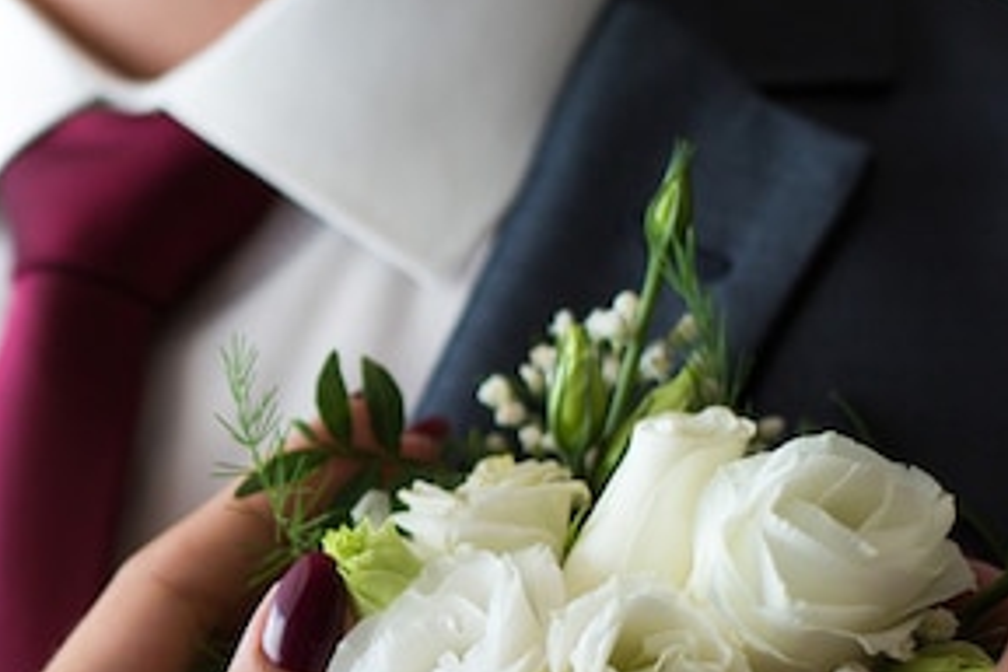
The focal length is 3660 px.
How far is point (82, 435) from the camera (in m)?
0.646
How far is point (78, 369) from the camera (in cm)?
65.0
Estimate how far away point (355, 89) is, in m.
0.641
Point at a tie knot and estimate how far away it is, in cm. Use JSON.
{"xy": [127, 204], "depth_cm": 65.5}
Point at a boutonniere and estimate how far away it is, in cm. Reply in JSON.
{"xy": [638, 610], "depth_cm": 50.0}
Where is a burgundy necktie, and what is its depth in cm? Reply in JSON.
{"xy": [40, 474], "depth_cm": 64.2}
